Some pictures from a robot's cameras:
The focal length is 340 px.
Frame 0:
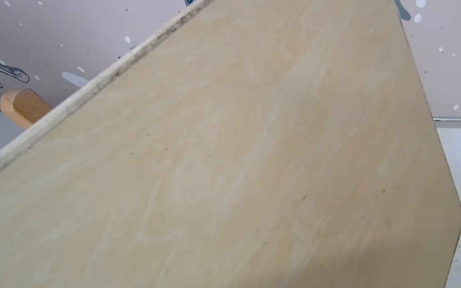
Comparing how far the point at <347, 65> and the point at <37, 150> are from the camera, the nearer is the point at <37, 150>.
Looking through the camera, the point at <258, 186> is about 15.6 centimeters away.
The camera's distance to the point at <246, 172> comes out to 15.3 centimeters.
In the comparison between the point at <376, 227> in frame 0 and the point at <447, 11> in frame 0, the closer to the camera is the point at <376, 227> in frame 0.
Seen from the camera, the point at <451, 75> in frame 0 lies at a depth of 47.8 centimeters.
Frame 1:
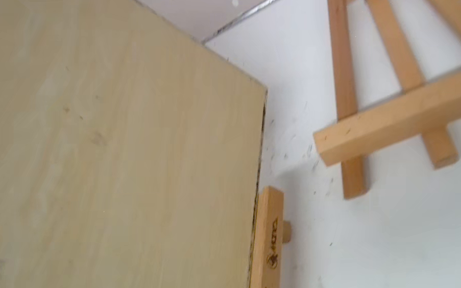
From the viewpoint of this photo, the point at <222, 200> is 26.3 centimeters away.
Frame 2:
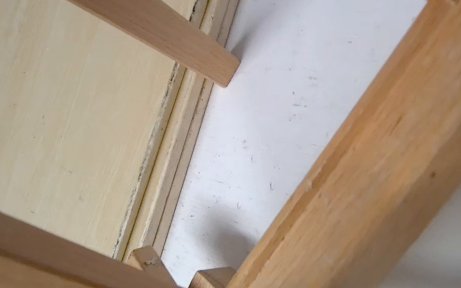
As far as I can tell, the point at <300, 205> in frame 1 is 31.6 centimeters from the camera.
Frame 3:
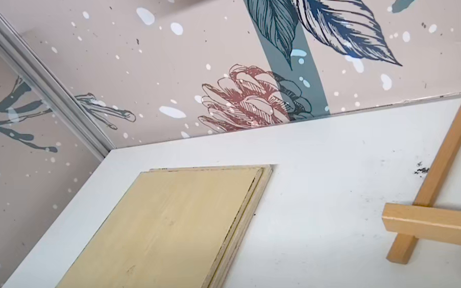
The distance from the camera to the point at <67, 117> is 95.1 centimeters.
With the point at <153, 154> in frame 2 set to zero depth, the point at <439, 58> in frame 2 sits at -13.6 centimeters.
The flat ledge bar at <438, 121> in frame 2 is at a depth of 8.1 centimeters.
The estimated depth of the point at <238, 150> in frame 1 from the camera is 29.1 centimeters.
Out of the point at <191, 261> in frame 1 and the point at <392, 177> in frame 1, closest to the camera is the point at <191, 261> in frame 1.
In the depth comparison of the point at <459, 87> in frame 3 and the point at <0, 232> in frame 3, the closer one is the point at <459, 87> in frame 3.
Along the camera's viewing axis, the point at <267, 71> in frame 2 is 20.2 centimeters out.
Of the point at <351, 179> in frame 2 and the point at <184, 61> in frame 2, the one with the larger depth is the point at <184, 61> in frame 2.
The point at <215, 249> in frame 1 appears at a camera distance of 24.5 centimeters.
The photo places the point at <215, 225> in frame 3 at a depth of 51.4 centimeters.
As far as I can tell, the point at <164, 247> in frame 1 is 22.6 centimeters from the camera.
